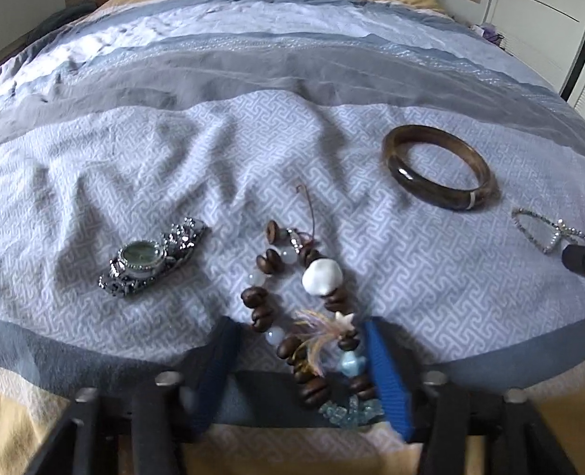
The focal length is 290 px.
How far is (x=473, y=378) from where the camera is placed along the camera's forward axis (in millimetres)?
91

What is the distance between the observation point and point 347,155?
0.529 ft

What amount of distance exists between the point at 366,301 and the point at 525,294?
87mm

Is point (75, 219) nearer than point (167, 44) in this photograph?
Yes

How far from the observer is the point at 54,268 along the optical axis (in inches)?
4.10

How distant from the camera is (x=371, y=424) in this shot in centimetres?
8.6

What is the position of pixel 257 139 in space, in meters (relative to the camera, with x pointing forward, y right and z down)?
(0.166, -0.021, -0.058)

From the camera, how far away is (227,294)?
114mm

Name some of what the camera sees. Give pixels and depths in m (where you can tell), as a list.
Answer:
- silver watch [149,256]: 0.119 m
- brown bangle [439,167]
- brown bead bracelet [306,297]
- striped bedspread [258,84]: 0.207 m

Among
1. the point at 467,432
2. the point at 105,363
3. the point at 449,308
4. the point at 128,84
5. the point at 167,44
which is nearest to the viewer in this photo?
the point at 467,432

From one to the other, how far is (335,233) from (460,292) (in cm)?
6.3

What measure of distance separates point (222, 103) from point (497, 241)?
198 mm

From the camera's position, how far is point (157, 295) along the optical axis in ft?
0.362

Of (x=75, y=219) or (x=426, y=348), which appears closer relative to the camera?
(x=426, y=348)

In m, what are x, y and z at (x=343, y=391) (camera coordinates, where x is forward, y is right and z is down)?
(0.093, 0.018, 0.055)

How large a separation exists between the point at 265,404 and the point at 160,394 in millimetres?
40

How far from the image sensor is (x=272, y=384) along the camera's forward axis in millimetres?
95

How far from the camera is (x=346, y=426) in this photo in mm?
85
